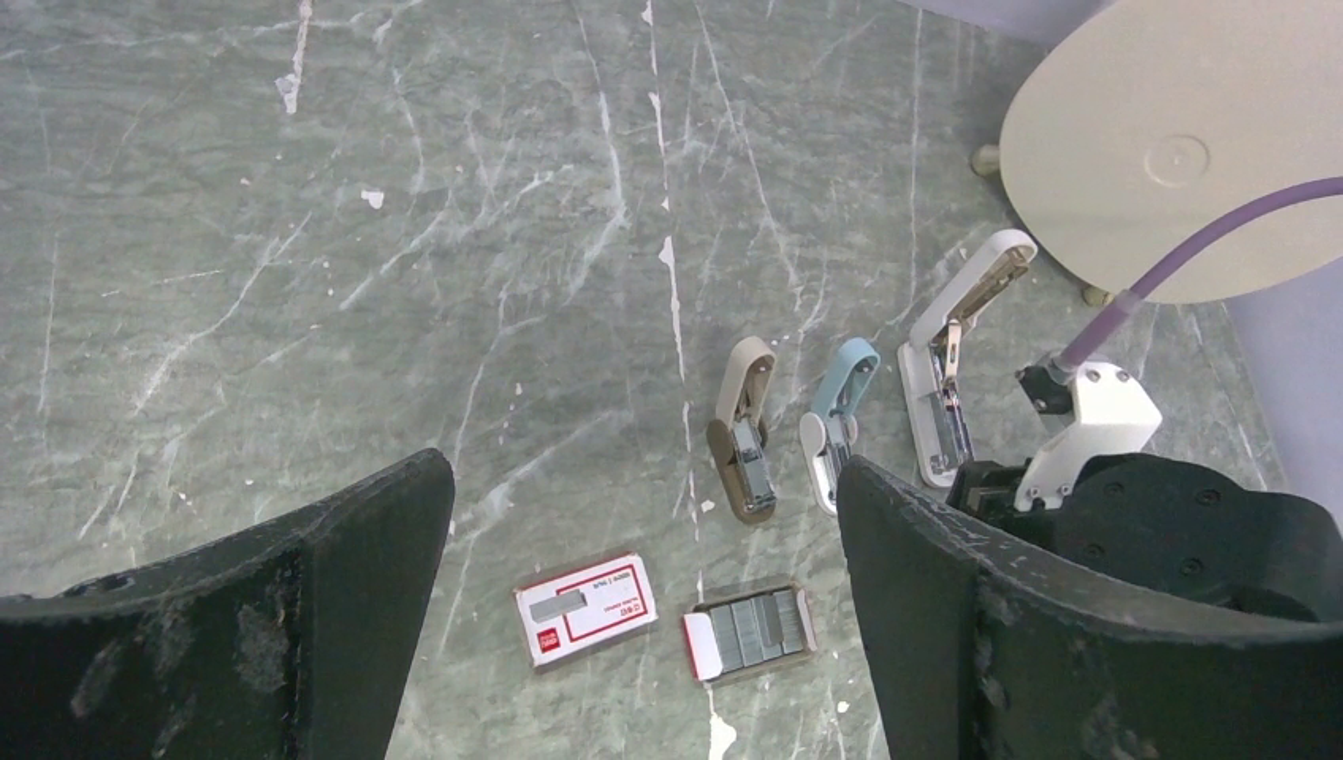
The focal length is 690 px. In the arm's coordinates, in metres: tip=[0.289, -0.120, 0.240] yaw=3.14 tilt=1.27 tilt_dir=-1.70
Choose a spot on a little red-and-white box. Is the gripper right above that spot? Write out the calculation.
Little red-and-white box: pixel (589, 605)
Spot straight below the gripper: (487, 564)
Error right in the image ≈ 0.051 m
Error up in the image ≈ -0.020 m
Image right, in the arm's axes = (cos(yaw), sin(yaw)) = (cos(3.14), sin(3.14)) = (-1.000, 0.002)
Image up, in the arm's axes = (-sin(yaw), cos(yaw)) = (-0.002, -1.000)
Move = error right · image right + error up · image up = 0.051 · (-1.000, 0.002) + (-0.020) · (-0.002, -1.000) = (-0.051, 0.020) m
Target = tip + move = (0.289, -0.120) + (-0.051, 0.020) = (0.238, -0.100) m
Length of the move = √((-0.051)² + 0.020²) = 0.055 m
Lined up (within 0.02 m)? 0.055 ≥ 0.02, so no
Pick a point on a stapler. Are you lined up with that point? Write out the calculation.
Stapler: pixel (827, 428)
Spot straight below the gripper: (487, 564)
Error right in the image ≈ 0.195 m
Error up in the image ≈ 0.088 m
Image right, in the arm's axes = (cos(yaw), sin(yaw)) = (cos(3.14), sin(3.14)) = (-1.000, 0.002)
Image up, in the arm's axes = (-sin(yaw), cos(yaw)) = (-0.002, -1.000)
Move = error right · image right + error up · image up = 0.195 · (-1.000, 0.002) + 0.088 · (-0.002, -1.000) = (-0.195, -0.088) m
Target = tip + move = (0.289, -0.120) + (-0.195, -0.088) = (0.094, -0.208) m
Length of the move = √((-0.195)² + (-0.088)²) = 0.214 m
Lined up (within 0.02 m)? 0.214 ≥ 0.02, so no
